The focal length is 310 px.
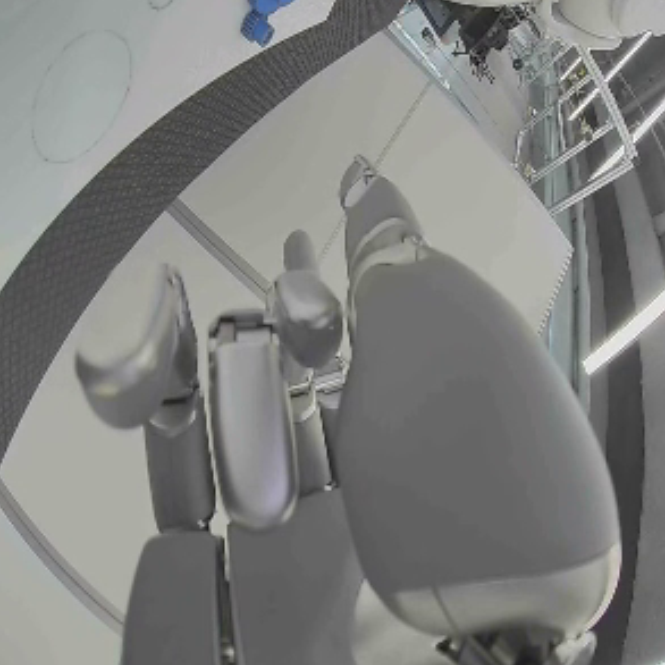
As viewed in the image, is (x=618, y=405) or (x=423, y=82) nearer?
(x=423, y=82)

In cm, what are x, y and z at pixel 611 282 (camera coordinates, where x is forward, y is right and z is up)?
(207.9, 259.1, 33.3)

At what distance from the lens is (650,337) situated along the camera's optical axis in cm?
155.2

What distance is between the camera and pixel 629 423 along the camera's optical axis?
4.985 ft

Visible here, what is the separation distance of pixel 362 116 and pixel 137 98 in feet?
3.252

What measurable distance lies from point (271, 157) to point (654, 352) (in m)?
2.760

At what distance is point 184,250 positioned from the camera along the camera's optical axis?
846 mm

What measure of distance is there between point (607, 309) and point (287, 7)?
3107mm

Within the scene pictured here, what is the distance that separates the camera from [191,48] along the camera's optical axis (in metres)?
0.159

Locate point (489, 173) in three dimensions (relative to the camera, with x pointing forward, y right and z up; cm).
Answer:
(108.8, 63.8, 52.8)

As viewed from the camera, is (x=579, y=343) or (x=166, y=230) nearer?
(x=166, y=230)

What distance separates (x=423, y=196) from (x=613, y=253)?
2.626m

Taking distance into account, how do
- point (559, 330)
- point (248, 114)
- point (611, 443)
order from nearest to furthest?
point (248, 114) → point (611, 443) → point (559, 330)

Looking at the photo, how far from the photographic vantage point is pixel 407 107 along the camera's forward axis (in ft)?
3.288

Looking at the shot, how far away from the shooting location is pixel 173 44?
0.466 ft

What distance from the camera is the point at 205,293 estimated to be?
87.0cm

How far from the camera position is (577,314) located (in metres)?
2.116

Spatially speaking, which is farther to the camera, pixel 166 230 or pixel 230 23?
pixel 166 230

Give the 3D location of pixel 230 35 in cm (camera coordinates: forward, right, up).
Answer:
(18.2, -8.4, 17.3)

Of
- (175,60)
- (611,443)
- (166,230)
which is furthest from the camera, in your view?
(611,443)

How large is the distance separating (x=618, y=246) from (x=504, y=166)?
2310 millimetres

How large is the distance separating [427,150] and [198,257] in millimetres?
867

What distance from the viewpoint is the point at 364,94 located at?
3.168ft
